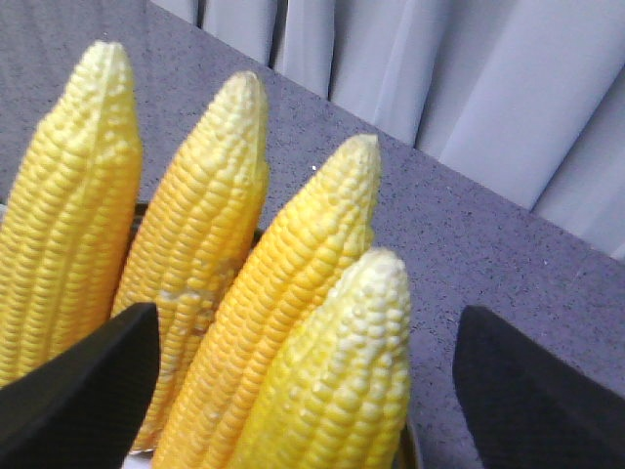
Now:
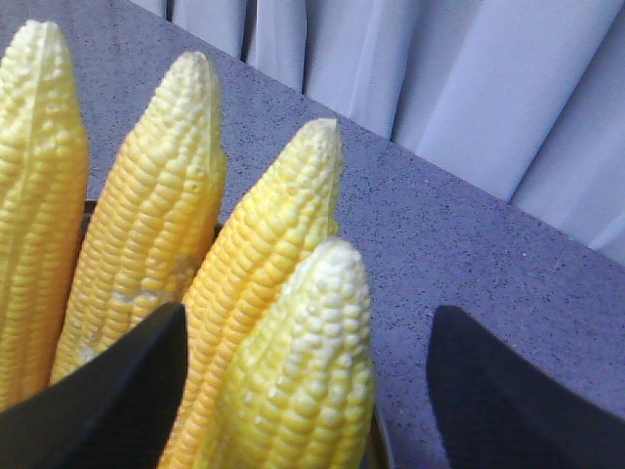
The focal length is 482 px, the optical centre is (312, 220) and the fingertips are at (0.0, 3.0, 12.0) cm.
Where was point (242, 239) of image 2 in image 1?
[285, 245]
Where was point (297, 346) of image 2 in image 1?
[342, 345]
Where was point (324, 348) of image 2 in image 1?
[368, 348]
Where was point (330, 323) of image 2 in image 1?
[374, 326]
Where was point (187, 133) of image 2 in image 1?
[237, 146]
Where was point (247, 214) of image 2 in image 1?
[290, 221]
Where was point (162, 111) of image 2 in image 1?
[215, 126]
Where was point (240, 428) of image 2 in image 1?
[285, 420]
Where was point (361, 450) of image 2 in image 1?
[396, 444]
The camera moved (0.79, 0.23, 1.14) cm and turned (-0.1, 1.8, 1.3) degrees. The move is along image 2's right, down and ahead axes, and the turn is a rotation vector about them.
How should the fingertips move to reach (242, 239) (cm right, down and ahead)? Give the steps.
In image 1: (285, 245)
Lens distortion: small
With the camera's turn undone = (285, 245) rotated by (0.1, -1.8, -1.3) degrees = (270, 245)
Disparity in x = 270 - 242 = 28 px
Pixels from centre = 270 - 312 = -42 px
Depth = (focal length * move right - pixels from centre * move ahead) / disparity = (482 * 0.79 - (-42) * 1.14) / 28 = (380.78 - (-47.88)) / 28 = 428.66 / 28 = 15.3 cm
Right of the camera = (x - centre x) * depth / focal length = (242 - 312) * 15.3 / 482 = -2.2 cm
Down from the camera = (y - centre y) * depth / focal length = (239 - 220) * 15.3 / 482 = 0.6 cm
Offset = (right, down, depth) - fingertips = (-2.2, 0.6, 15.3) - (0.0, 3.0, 12.0) = (-2.2, -2.4, 3.3) cm
Between the fingers? no
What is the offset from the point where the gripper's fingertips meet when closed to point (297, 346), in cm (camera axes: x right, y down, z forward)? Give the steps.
In image 1: (342, 345)
Lens distortion: small
With the camera's turn undone = (342, 345) rotated by (0.1, -1.8, -1.3) degrees = (330, 343)
Disparity in x = 330 - 297 = 33 px
Pixels from centre = 330 - 312 = 18 px
Depth = (focal length * move right - pixels from centre * move ahead) / disparity = (482 * 0.79 - 18 * 1.14) / 33 = (380.78 - 20.52) / 33 = 360.26 / 33 = 10.9 cm
Right of the camera = (x - centre x) * depth / focal length = (297 - 312) * 10.9 / 482 = -0.3 cm
Down from the camera = (y - centre y) * depth / focal length = (346 - 220) * 10.9 / 482 = 2.8 cm
Offset = (right, down, depth) - fingertips = (-0.3, 2.8, 10.9) - (0.0, 3.0, 12.0) = (-0.3, -0.2, -1.1) cm
Between the fingers? yes
